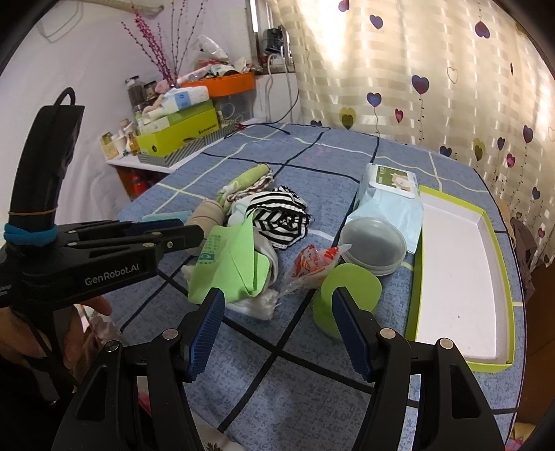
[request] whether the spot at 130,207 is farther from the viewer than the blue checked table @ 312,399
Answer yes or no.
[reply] Yes.
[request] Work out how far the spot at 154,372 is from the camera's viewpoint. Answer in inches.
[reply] The spot at 154,372 appears at a camera distance of 2.0 in.
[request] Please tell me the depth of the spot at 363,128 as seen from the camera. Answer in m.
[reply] The z-distance from the camera to the spot at 363,128 is 0.567 m.
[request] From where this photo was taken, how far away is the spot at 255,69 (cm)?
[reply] The spot at 255,69 is at a depth of 64.7 cm.
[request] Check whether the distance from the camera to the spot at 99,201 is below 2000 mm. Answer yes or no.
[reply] Yes.
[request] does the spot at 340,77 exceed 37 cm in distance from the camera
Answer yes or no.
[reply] Yes.
